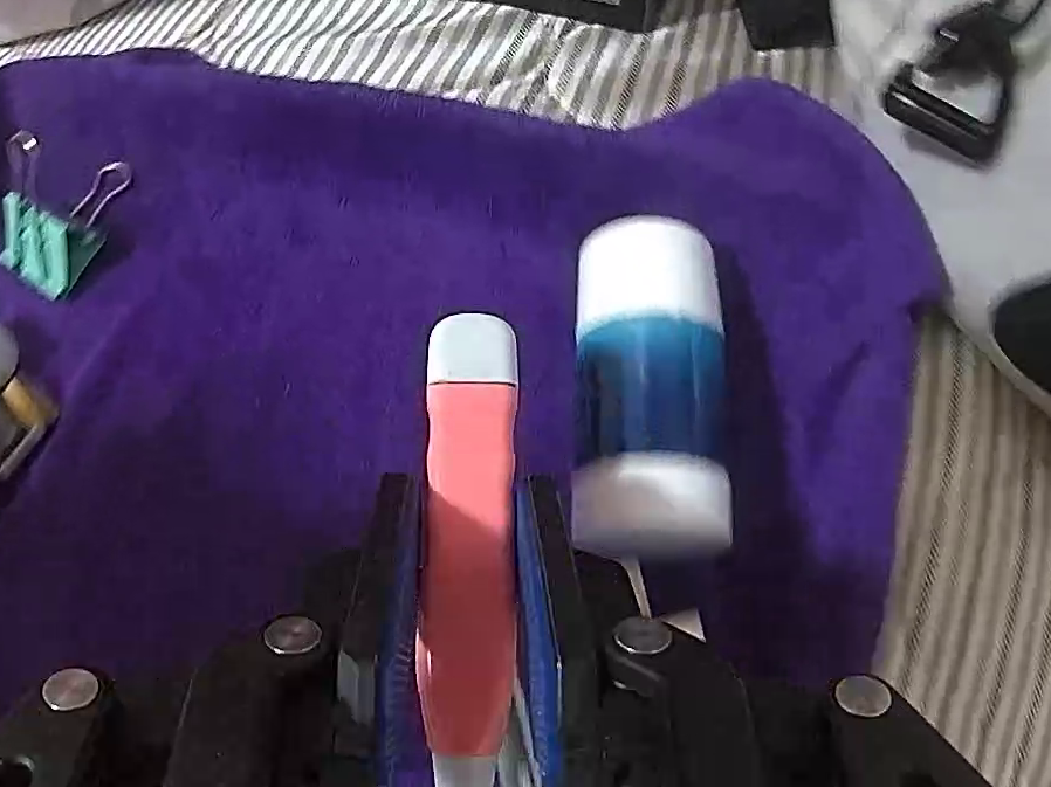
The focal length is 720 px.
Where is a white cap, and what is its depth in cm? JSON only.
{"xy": [644, 264], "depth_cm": 16.4}
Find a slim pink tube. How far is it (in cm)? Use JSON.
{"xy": [462, 644], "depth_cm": 10.7}
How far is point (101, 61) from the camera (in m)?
0.229
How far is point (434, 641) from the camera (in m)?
0.108
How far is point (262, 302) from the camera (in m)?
0.209
